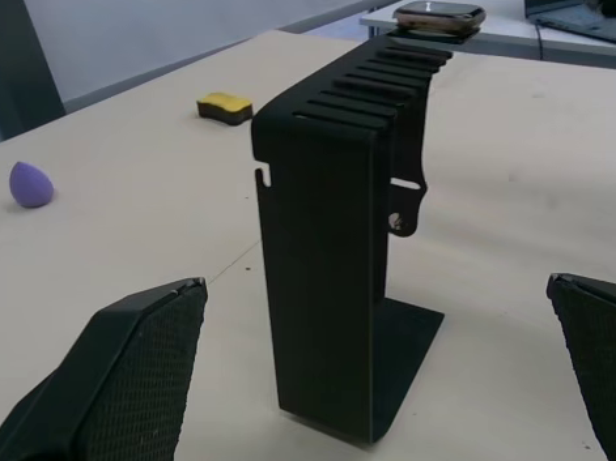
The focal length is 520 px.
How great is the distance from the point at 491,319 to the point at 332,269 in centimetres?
17.2

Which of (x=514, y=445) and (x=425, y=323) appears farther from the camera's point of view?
(x=425, y=323)

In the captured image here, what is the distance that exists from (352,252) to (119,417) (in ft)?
0.402

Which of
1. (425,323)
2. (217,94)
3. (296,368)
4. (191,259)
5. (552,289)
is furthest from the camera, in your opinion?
(217,94)

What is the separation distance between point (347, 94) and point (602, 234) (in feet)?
0.952

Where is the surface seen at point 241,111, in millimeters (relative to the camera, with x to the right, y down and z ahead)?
(-77, -137, 601)

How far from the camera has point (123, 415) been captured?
0.221 feet

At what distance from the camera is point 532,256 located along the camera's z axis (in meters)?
0.364

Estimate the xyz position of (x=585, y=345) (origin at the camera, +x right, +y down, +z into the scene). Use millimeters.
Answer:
(49, 20, 86)

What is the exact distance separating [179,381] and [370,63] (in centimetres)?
16.4

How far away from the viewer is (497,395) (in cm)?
26.9

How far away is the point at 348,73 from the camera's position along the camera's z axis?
0.202 m

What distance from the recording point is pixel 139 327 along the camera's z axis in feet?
0.242

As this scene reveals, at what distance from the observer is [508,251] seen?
1.217 feet

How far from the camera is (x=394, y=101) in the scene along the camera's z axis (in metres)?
0.185

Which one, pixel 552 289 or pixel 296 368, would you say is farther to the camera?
pixel 296 368

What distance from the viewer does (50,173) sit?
0.541 meters

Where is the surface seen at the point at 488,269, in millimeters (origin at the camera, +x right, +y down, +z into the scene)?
(128, 28, 356)

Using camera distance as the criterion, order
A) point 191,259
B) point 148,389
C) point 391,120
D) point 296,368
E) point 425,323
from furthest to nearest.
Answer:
1. point 191,259
2. point 425,323
3. point 296,368
4. point 391,120
5. point 148,389

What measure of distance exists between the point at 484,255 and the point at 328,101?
234mm

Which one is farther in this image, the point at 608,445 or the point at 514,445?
the point at 514,445

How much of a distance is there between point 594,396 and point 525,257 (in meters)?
0.302

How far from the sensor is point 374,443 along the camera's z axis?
0.251 m
